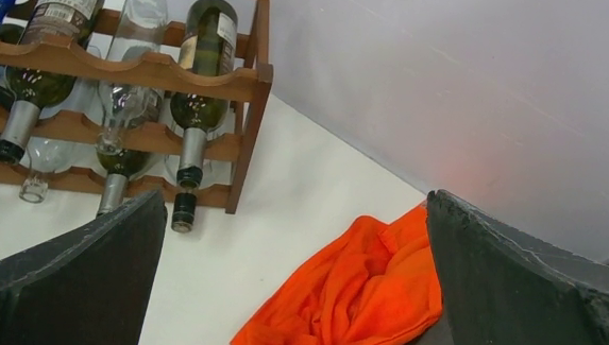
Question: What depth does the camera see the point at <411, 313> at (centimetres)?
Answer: 53.6

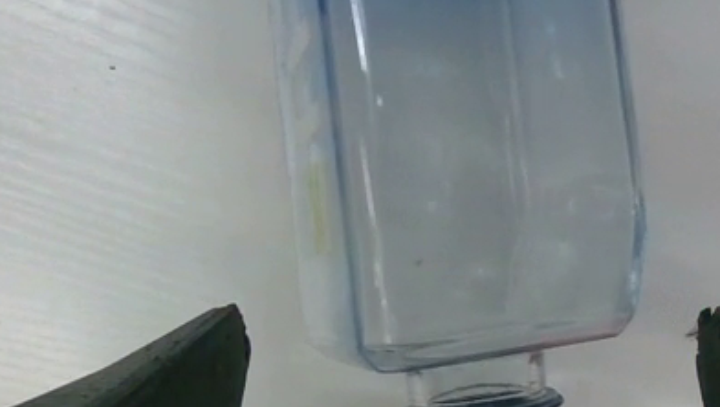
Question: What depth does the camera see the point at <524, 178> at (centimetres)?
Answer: 13.7

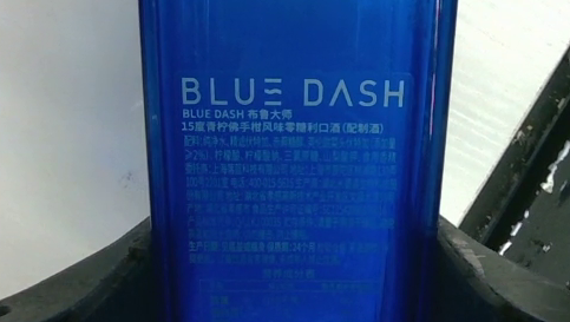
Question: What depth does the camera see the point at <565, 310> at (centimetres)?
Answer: 7.0

